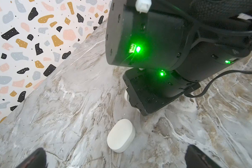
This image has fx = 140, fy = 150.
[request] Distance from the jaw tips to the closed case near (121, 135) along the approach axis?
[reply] 12.8 centimeters
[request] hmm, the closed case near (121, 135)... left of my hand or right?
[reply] Right
